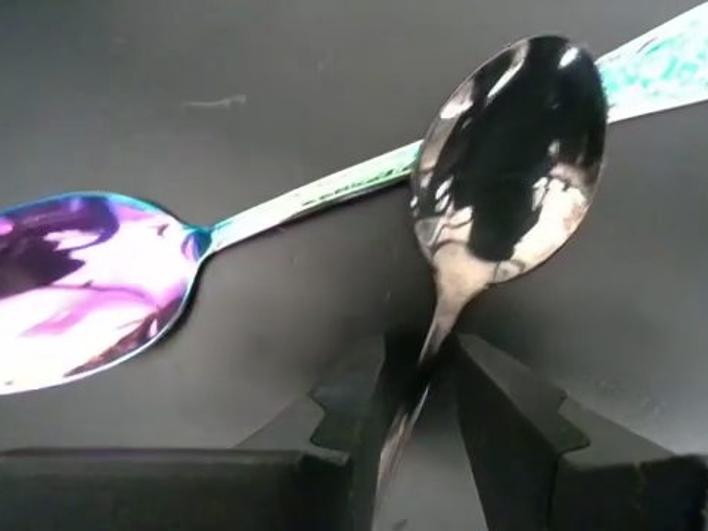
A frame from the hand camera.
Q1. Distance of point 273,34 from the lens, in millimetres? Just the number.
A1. 120

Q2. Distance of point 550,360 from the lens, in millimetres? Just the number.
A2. 113

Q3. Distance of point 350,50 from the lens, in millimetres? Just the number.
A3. 118

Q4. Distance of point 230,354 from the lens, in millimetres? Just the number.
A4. 122

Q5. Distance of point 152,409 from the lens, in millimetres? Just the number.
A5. 125

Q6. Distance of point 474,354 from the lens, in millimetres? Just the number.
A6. 91

